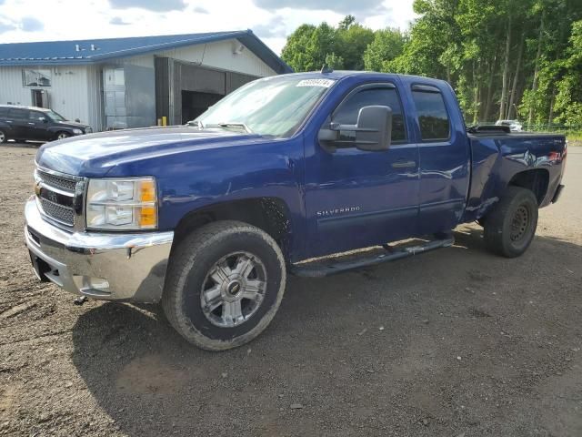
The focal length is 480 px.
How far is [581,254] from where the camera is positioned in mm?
6086

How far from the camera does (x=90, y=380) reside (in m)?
2.93

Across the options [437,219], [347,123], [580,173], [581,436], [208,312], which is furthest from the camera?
[580,173]

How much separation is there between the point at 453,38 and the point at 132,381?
185ft

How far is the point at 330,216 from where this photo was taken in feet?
12.4

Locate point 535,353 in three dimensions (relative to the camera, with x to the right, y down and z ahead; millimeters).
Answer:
(1760, 973, 3480)

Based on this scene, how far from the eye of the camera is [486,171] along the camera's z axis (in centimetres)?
509

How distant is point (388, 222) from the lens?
4.23 m

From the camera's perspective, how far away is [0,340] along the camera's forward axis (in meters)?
3.29

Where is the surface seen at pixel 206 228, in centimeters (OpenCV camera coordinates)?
(-56, 6, 322)

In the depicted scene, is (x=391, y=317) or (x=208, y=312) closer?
(x=208, y=312)

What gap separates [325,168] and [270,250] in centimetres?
78

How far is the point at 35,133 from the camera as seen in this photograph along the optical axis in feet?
62.1

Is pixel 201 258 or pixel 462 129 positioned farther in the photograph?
pixel 462 129

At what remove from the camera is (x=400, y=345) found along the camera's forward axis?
354cm

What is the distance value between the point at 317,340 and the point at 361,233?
3.24 feet

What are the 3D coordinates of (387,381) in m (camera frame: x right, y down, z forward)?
(0.62, 1.03, 3.07)

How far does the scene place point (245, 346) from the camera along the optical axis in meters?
3.42

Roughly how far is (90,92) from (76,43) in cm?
981

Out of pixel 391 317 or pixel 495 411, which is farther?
pixel 391 317

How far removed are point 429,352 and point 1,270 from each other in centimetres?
387

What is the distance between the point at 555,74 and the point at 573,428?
46.8 m

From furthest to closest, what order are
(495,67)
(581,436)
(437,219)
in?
(495,67), (437,219), (581,436)
